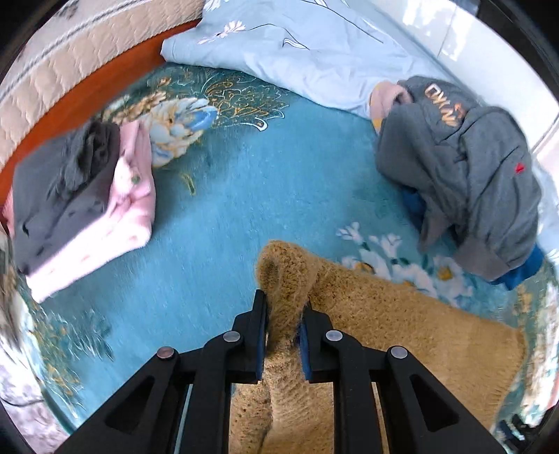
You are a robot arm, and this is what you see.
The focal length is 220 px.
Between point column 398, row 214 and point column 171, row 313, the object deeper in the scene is point column 398, row 214.
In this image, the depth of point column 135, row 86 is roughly 35cm.
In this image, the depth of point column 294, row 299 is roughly 10cm.
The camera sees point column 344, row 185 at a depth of 26cm.
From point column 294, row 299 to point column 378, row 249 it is 17cm.
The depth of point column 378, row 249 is 23cm.
